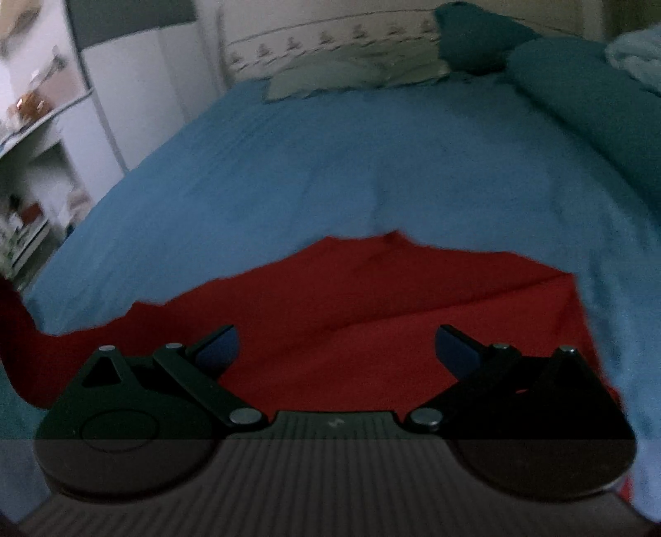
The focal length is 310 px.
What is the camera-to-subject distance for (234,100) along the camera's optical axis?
111.4 cm

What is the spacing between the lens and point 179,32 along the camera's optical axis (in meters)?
1.02

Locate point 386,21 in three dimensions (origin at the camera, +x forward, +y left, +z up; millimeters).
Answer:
(1011, -215, 1033)

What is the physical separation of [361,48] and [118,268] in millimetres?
1247

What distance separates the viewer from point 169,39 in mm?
965

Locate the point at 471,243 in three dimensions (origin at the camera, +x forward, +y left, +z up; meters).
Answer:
(0.313, -0.148, 0.020)

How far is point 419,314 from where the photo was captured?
24.7 centimetres

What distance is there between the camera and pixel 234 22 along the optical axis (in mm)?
1103

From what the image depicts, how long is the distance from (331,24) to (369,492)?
1489 millimetres

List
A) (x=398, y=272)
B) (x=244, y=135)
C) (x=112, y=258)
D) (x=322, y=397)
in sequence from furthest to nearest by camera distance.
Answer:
(x=244, y=135) → (x=112, y=258) → (x=398, y=272) → (x=322, y=397)

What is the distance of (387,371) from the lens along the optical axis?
0.21 metres

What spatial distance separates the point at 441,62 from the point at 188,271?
3.551 ft

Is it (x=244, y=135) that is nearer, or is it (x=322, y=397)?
(x=322, y=397)

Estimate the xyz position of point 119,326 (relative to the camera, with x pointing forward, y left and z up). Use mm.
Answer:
(288, 255, -76)

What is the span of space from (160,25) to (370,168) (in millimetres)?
1298

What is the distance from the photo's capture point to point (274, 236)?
1.211 feet

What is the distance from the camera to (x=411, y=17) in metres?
0.98

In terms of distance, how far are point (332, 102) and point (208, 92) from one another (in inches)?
36.84

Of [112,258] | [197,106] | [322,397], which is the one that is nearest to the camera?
[322,397]

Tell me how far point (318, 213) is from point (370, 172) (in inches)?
5.05

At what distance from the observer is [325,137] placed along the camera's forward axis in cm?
60.7

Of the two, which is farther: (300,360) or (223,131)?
(223,131)

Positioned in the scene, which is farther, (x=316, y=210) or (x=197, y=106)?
(x=197, y=106)
